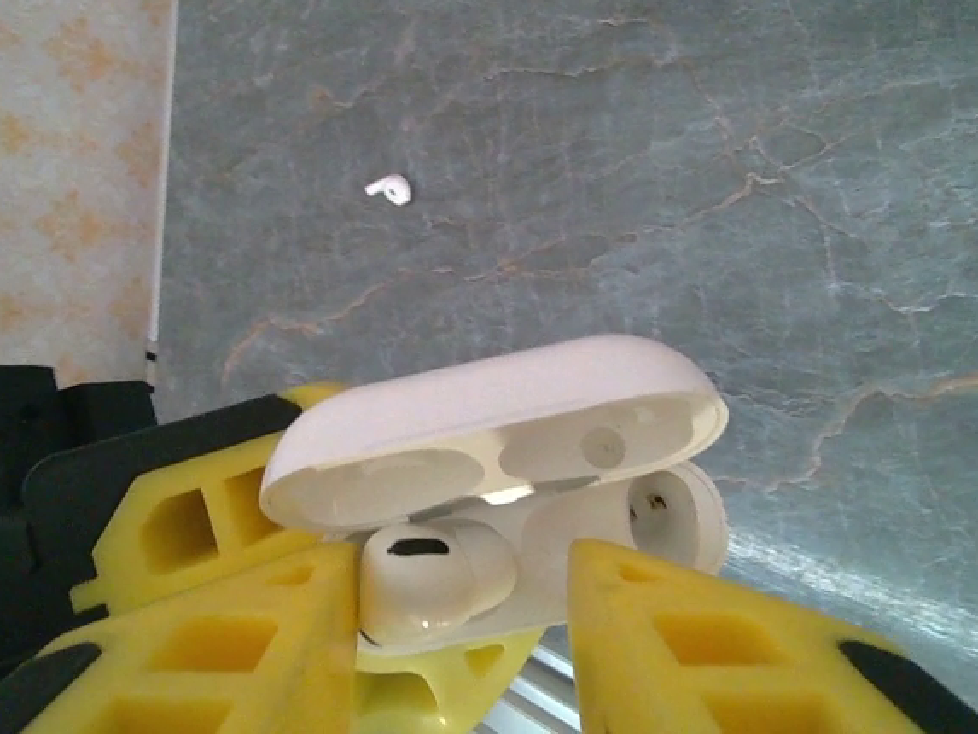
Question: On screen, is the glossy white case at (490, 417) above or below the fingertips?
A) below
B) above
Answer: B

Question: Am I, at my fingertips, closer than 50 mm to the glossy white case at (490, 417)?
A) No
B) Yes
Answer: B

